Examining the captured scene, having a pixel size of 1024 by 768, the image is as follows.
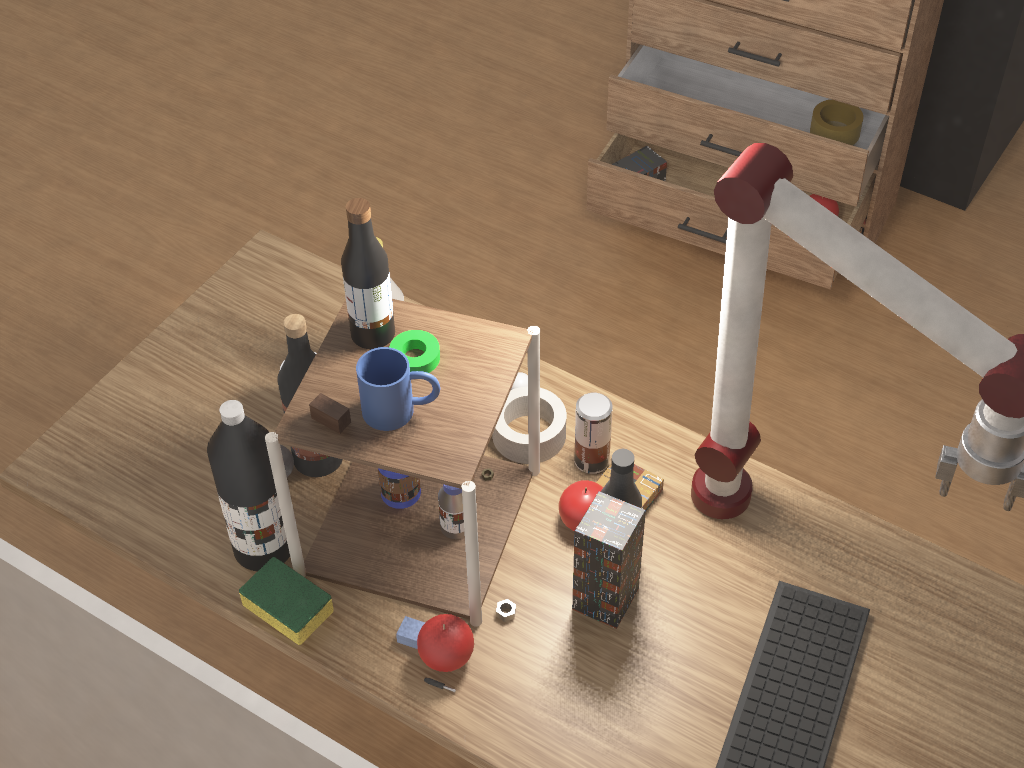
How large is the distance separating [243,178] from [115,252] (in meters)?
0.37

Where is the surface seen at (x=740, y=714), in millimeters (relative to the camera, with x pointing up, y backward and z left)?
(-435, -2025, -301)

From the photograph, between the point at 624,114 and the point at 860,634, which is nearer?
the point at 860,634

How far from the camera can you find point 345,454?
1938mm

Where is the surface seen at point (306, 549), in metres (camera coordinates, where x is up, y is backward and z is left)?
(-0.239, -2.222, 0.297)

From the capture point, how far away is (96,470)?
2.32 meters

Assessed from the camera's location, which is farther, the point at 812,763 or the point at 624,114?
the point at 624,114

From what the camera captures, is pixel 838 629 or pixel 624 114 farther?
pixel 624 114

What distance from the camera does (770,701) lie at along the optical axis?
203.4cm

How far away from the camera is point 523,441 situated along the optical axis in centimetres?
228.6

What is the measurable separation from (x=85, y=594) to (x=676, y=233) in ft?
6.15

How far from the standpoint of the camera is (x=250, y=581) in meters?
2.14

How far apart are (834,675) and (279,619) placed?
754mm

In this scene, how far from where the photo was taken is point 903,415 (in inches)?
126.08

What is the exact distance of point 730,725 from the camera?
201.6 cm

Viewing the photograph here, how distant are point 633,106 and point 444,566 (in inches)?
54.59

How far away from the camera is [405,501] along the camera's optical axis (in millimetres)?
2245
